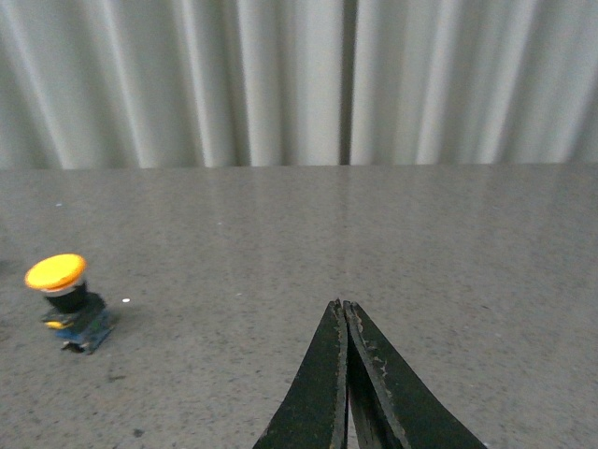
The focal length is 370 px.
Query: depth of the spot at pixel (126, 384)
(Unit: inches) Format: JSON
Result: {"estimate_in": 10.9}
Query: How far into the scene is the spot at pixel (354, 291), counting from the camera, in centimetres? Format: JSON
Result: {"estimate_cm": 36.6}
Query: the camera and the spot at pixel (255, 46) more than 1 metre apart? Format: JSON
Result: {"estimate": false}
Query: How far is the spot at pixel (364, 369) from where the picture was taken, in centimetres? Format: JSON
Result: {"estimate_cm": 7.3}
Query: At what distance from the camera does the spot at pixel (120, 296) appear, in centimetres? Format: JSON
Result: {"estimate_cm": 36.3}
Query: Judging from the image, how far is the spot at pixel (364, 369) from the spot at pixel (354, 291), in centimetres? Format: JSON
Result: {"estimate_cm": 29.8}
